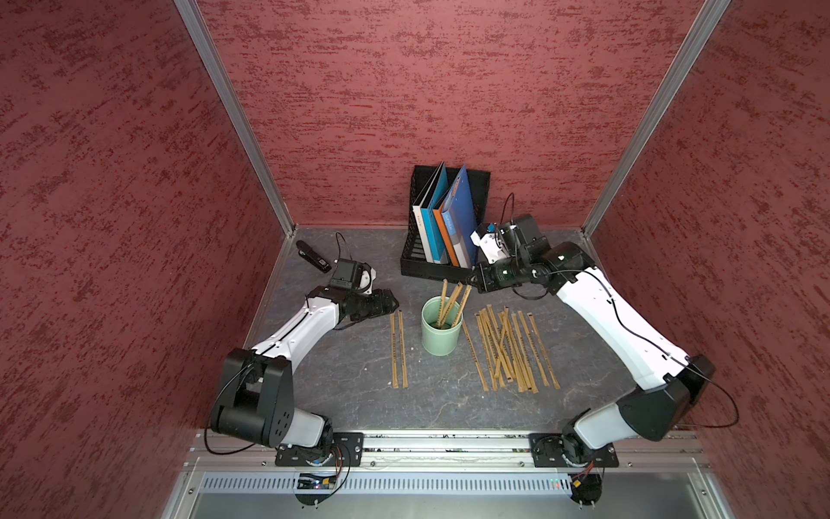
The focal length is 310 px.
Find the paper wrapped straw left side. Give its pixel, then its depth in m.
(405, 385), 0.855 m
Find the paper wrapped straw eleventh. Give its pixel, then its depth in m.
(509, 377), 0.850 m
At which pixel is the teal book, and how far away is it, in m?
(433, 223), 0.896 m
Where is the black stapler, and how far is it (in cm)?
(304, 250), 111.0 cm
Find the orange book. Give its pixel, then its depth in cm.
(438, 212), 86.7 cm
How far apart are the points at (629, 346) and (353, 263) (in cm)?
54.1
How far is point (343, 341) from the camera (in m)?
0.93
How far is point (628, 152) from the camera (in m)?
0.98
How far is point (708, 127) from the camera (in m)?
0.75
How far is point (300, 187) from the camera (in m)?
1.12
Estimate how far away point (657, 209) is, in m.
0.91
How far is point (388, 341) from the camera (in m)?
0.93
